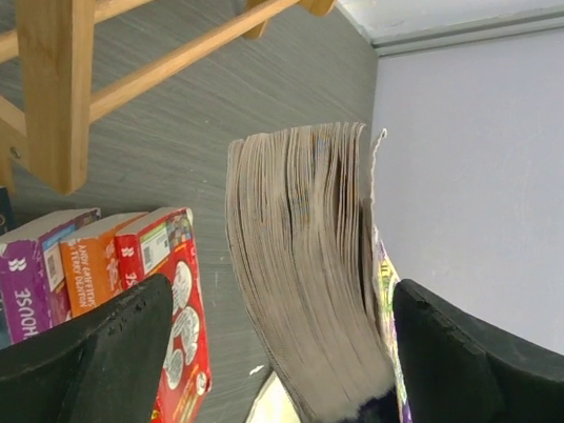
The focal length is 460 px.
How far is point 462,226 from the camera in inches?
30.19

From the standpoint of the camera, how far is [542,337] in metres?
0.678

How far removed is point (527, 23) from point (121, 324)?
840 mm

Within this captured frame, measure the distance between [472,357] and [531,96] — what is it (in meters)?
0.786

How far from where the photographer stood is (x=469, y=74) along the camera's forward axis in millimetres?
798

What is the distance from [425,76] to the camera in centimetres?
84.1

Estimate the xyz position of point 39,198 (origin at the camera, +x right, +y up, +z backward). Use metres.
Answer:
(-0.186, 0.010, -0.349)

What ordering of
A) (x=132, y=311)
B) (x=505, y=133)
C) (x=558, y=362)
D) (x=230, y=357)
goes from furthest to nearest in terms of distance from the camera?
(x=505, y=133), (x=230, y=357), (x=132, y=311), (x=558, y=362)

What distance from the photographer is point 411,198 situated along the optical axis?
821mm

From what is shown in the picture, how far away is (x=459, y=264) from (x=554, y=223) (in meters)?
0.156

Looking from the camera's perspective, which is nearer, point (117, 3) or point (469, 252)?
point (117, 3)

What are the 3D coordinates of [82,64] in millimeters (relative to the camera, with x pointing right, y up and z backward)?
(-83, 61, -191)

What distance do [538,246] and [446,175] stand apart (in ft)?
0.618

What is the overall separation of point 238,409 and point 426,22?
0.698 meters

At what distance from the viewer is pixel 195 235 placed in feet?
1.604

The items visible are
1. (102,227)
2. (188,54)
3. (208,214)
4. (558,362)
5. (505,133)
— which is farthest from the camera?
(505,133)

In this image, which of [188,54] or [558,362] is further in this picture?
[188,54]

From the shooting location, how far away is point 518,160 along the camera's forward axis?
736mm

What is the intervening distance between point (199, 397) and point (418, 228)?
511 mm

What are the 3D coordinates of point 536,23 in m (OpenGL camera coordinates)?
(0.411, 0.303, -0.735)

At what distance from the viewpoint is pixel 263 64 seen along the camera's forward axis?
57.8 cm

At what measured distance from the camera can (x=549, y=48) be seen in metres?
0.734

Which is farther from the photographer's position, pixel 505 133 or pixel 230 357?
pixel 505 133
